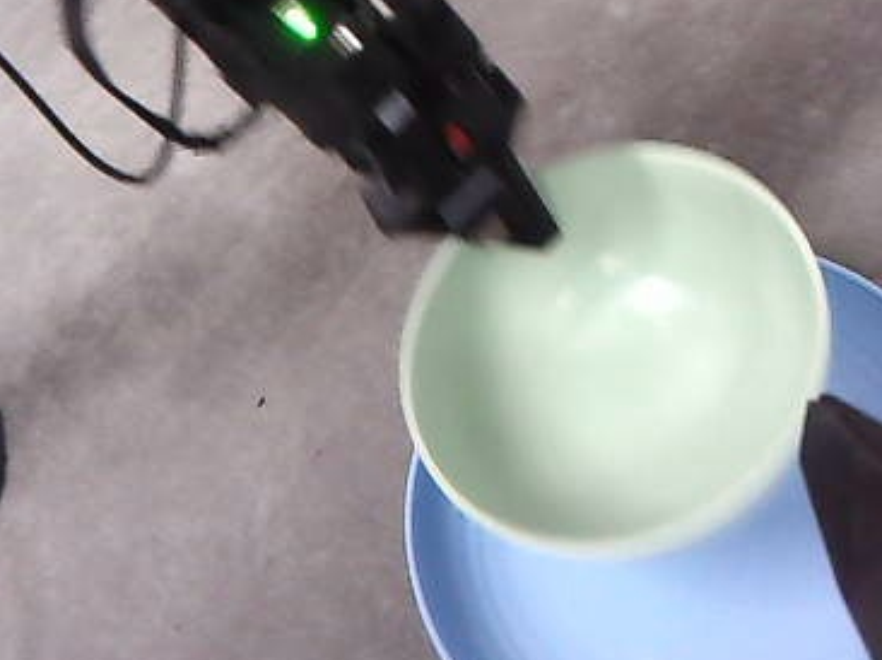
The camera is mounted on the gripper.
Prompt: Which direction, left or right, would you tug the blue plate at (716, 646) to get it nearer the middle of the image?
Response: Left.

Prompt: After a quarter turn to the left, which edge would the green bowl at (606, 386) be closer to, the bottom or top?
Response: Top.

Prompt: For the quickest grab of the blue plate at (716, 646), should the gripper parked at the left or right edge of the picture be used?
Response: Right.

